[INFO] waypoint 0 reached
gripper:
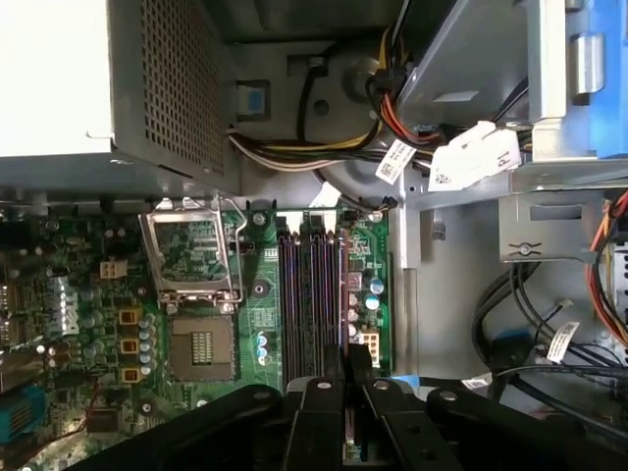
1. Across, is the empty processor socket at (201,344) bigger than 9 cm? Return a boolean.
False
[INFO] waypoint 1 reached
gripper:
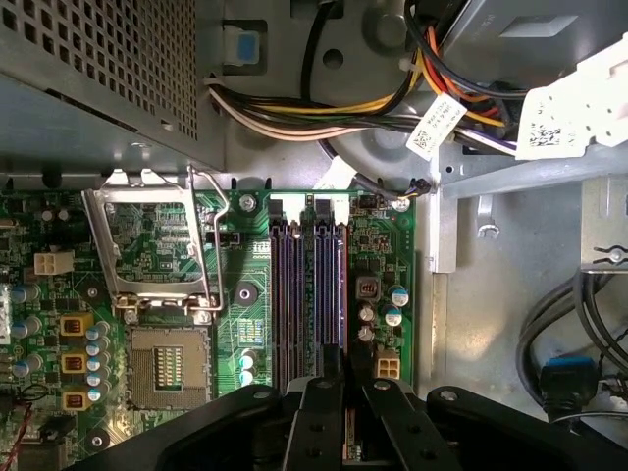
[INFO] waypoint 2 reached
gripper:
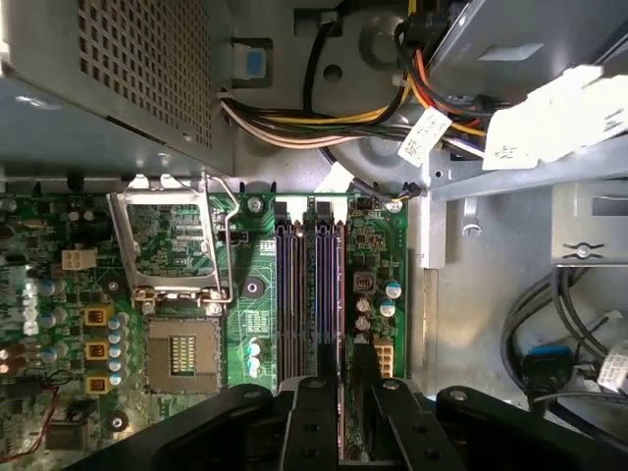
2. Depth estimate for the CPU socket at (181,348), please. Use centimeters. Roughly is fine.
21 cm
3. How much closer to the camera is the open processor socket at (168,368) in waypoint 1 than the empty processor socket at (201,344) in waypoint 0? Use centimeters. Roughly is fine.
6 cm
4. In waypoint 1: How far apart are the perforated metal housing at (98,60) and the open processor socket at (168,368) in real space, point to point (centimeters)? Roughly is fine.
15 cm
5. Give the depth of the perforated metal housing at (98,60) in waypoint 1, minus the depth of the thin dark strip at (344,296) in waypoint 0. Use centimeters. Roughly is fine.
-15 cm
